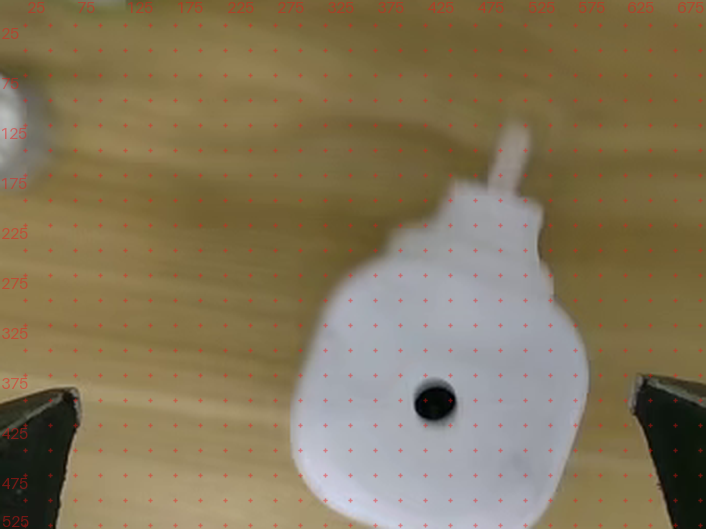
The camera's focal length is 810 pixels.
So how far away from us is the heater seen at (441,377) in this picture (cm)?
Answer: I'd say 16 cm.
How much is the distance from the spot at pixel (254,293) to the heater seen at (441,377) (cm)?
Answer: ~6 cm
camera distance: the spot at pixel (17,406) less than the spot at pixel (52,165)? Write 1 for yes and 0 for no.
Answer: 1
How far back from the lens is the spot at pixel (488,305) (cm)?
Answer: The spot at pixel (488,305) sits about 16 cm away.
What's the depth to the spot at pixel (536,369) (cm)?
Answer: 16 cm or so.
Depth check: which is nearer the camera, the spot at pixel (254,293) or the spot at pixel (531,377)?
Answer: The spot at pixel (531,377), by the look of it.
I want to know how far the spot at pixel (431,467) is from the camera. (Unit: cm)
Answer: That's 16 cm.
